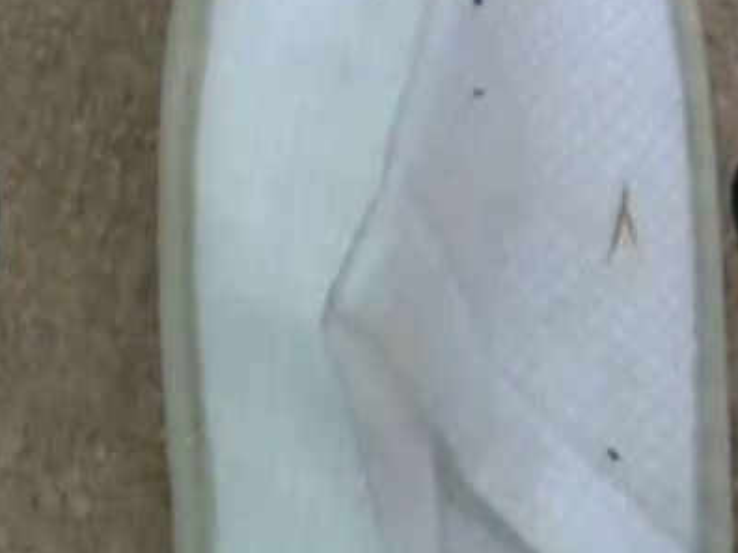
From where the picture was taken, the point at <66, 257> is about 16 cm away.
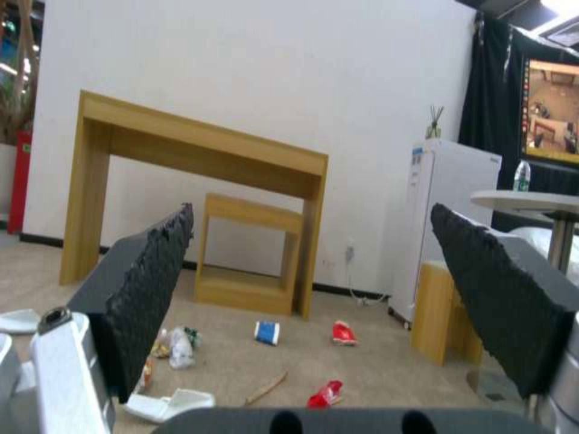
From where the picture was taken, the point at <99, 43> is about 199 cm away.
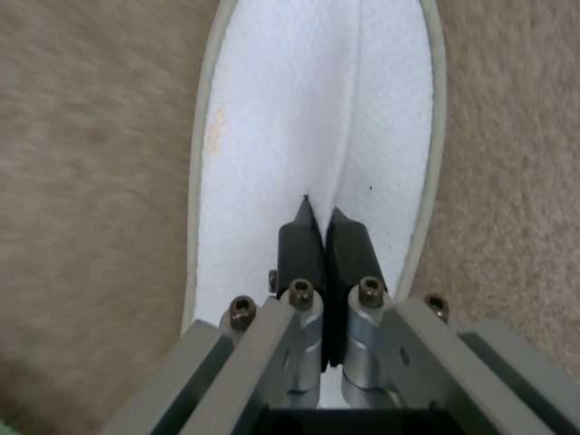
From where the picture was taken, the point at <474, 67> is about 16 cm away.
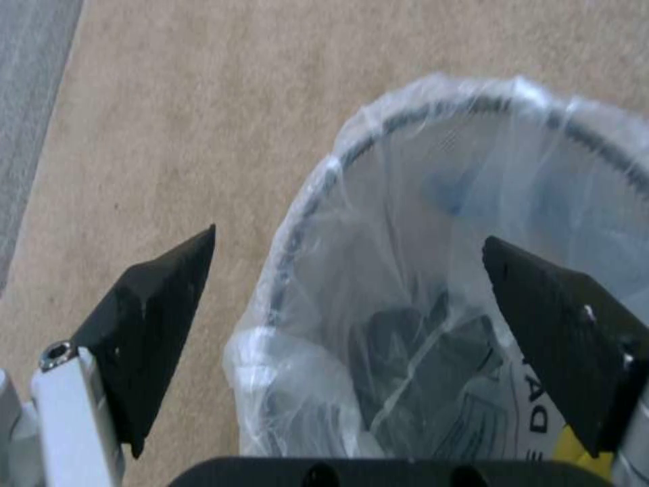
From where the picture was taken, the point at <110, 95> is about 61 cm away.
